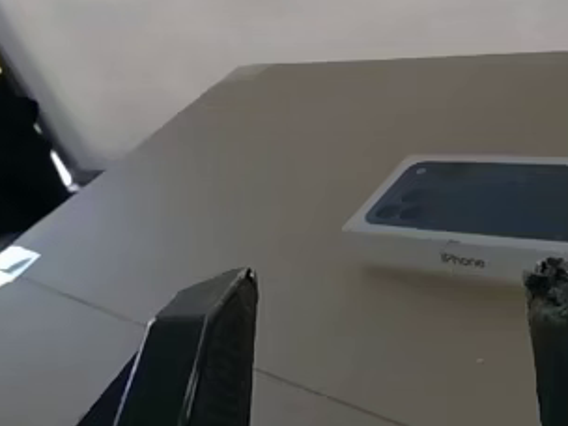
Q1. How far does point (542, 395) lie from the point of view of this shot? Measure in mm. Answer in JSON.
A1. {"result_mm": 96}

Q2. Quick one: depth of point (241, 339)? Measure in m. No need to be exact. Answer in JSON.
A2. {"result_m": 0.09}

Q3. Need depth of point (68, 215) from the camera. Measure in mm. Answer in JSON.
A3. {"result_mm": 790}

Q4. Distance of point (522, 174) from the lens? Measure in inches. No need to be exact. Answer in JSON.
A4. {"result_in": 18}

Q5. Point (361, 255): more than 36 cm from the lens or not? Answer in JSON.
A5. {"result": true}

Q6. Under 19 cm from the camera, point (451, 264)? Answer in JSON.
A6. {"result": false}

